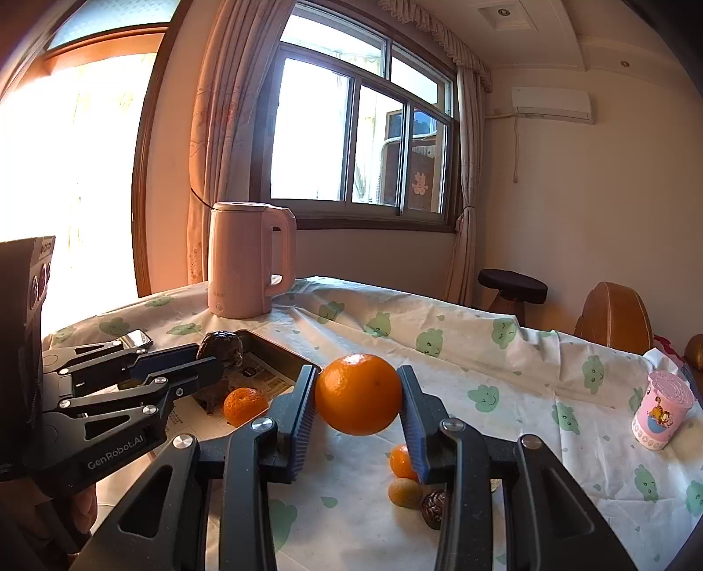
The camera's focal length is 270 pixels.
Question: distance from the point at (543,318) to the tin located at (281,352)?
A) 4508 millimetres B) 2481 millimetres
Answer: B

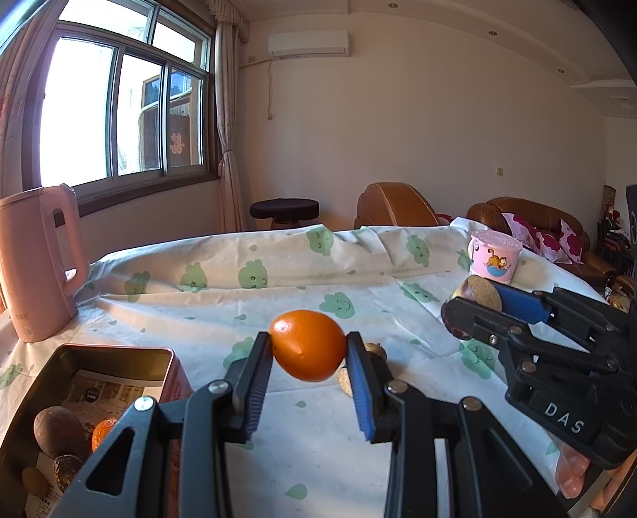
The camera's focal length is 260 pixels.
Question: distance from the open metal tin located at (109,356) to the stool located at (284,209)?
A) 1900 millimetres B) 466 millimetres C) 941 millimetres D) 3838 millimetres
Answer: A

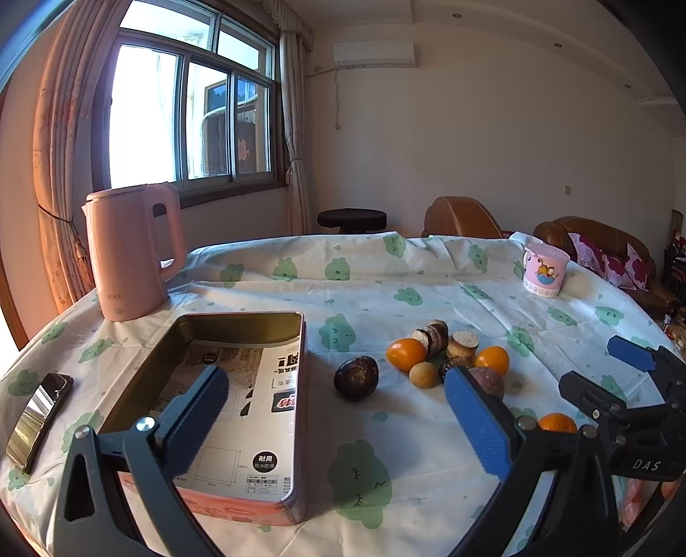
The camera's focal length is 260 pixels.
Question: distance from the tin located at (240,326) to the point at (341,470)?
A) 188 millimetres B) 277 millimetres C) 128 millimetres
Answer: A

